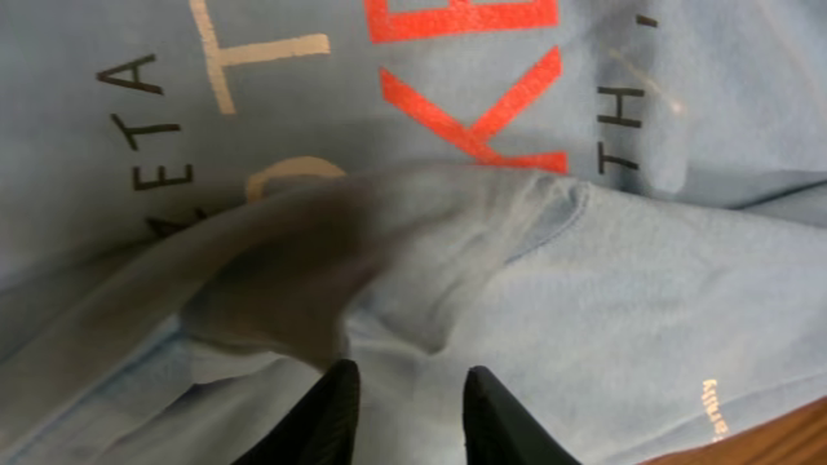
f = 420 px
So if I just push forward from here, do I pass within 0.034 m of the lettering at pixel (389, 21)? Yes or no?
no

What's the remaining forward stroke to the lettering at pixel (389, 21)? Round it.
0.06 m

